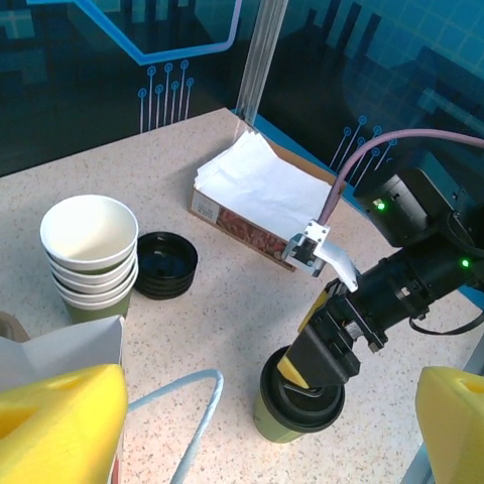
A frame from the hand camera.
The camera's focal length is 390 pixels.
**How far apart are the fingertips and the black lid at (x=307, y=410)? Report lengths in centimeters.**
31.3 cm.

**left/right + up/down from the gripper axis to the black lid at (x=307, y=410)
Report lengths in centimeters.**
Right 3.5 cm / down 24.3 cm.

